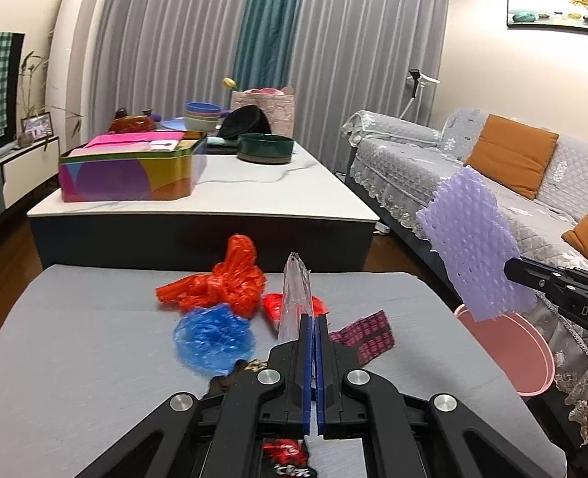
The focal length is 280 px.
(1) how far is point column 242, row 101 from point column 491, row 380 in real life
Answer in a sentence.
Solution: The actual distance between point column 491, row 380 and point column 242, row 101 is close to 0.943 meters.
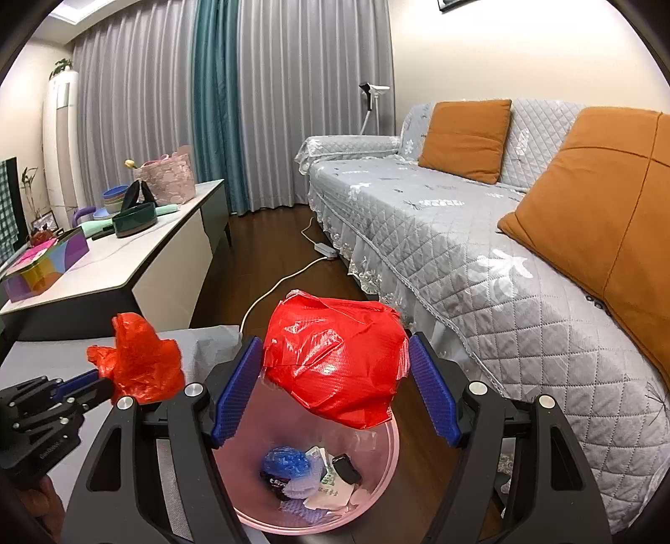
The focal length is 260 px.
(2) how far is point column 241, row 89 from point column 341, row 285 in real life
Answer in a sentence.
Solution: The actual distance between point column 341, row 285 and point column 241, row 89 is close to 1.777 meters.
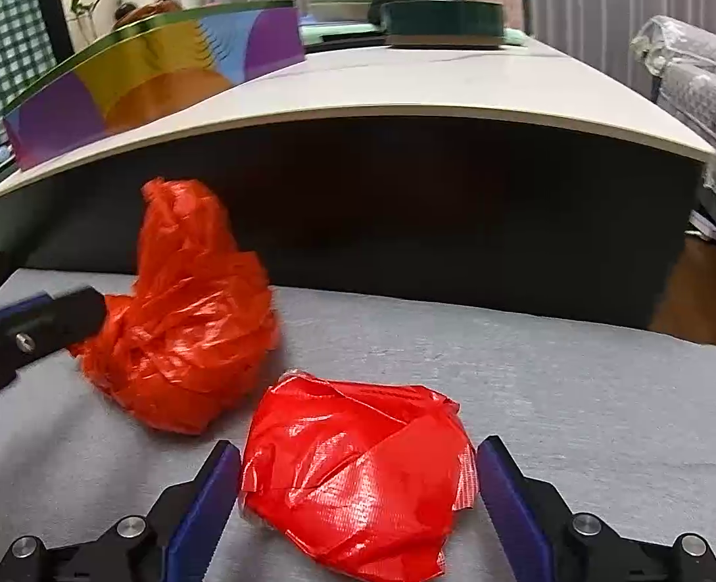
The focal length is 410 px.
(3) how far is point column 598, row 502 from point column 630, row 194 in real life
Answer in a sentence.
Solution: The actual distance between point column 630, row 194 and point column 598, row 502 is close to 0.121 meters.
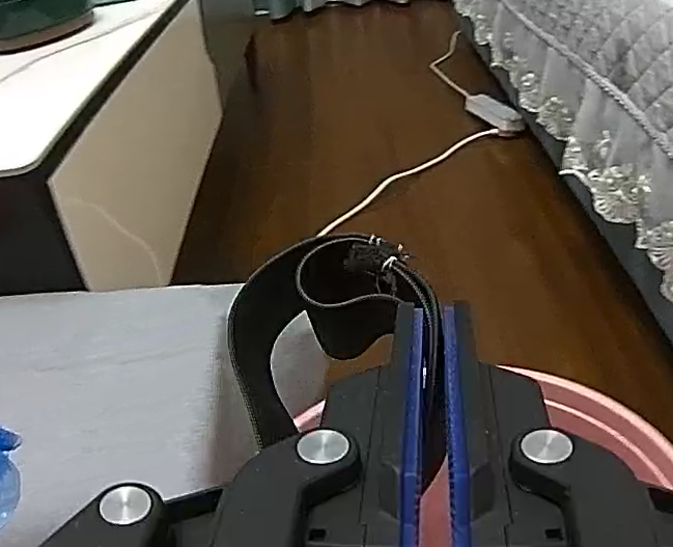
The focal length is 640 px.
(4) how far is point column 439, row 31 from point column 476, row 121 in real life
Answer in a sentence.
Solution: The actual distance between point column 476, row 121 and point column 439, row 31 is close to 0.660 meters.
